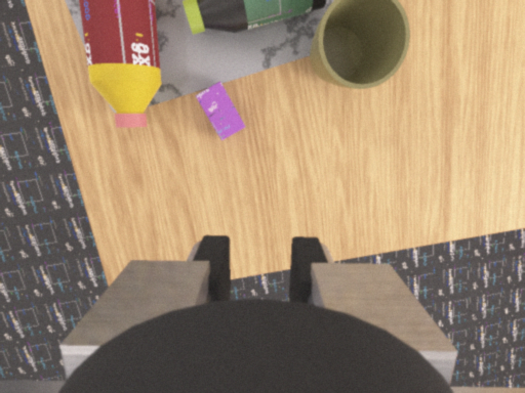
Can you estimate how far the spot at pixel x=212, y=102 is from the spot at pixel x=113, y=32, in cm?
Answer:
11.0
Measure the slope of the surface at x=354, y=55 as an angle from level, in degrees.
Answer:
0
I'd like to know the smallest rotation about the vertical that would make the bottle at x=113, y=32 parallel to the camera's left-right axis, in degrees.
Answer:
89
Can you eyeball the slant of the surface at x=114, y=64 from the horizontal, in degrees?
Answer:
1
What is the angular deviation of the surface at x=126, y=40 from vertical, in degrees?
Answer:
68
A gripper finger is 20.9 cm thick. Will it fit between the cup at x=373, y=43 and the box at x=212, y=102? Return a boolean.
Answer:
false
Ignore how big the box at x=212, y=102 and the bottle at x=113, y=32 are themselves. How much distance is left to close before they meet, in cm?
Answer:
3.6
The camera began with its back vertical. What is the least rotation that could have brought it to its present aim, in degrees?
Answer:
75
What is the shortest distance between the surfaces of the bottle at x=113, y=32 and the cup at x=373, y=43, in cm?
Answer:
15.3
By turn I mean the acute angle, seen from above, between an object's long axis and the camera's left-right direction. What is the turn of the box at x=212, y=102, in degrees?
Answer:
61
